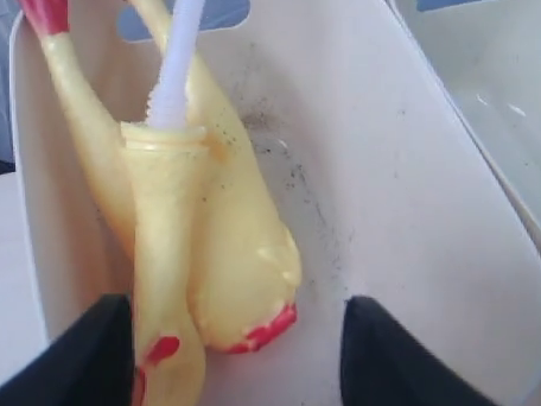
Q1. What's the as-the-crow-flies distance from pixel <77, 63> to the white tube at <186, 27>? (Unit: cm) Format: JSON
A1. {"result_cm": 5.3}

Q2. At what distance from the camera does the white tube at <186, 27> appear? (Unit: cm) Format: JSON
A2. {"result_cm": 25.5}

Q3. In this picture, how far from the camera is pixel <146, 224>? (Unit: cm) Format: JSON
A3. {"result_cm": 25.1}

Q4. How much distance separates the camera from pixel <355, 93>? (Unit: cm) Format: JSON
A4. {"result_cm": 32.2}

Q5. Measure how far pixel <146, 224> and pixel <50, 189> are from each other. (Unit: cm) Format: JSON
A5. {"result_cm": 4.4}

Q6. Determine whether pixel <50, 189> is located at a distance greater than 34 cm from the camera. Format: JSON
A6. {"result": false}

